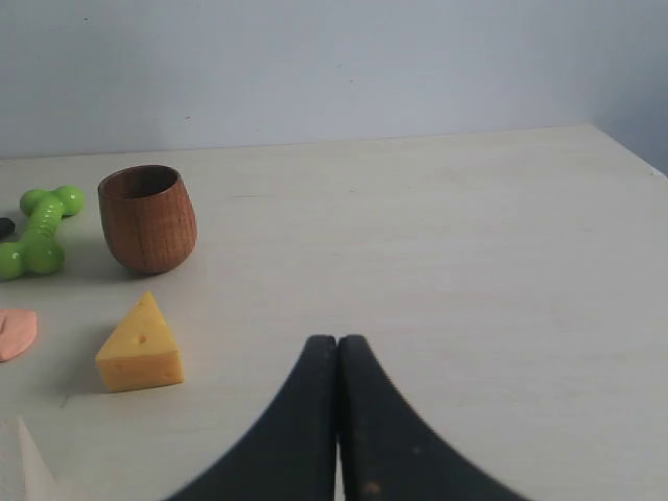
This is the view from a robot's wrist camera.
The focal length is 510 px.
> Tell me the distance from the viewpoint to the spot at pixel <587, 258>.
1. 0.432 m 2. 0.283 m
1.
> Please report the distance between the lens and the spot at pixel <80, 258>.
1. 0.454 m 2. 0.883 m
1.
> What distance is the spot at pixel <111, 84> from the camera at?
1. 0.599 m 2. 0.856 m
1.
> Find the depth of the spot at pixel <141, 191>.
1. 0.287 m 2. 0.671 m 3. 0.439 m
3.
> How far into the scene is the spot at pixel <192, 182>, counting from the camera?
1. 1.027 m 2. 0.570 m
2.
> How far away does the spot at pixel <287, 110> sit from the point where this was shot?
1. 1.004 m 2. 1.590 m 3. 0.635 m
3.
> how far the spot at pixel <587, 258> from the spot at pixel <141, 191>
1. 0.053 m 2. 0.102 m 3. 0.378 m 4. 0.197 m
3.
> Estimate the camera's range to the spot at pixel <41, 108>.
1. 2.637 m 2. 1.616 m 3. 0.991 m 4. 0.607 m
4.
